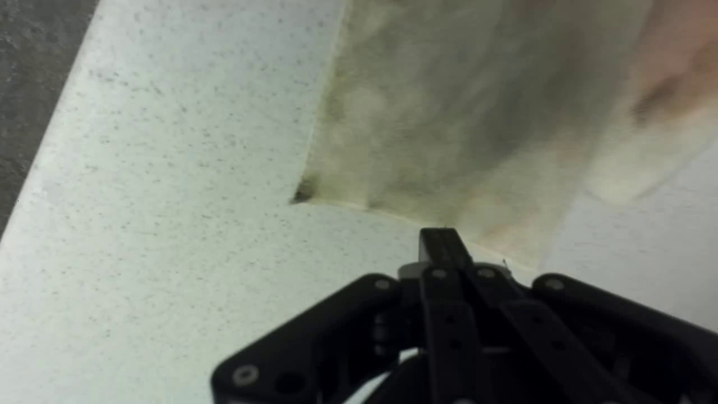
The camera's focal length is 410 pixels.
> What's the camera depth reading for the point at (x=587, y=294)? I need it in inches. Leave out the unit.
4.5
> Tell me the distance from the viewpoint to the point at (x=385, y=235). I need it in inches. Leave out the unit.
9.6
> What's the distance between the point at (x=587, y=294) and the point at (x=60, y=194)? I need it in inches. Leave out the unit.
8.8
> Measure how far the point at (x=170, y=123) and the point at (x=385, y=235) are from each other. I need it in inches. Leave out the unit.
5.1
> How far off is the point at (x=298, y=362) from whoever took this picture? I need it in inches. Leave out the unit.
3.6
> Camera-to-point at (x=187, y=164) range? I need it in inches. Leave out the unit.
7.8
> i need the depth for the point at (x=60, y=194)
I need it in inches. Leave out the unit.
7.8
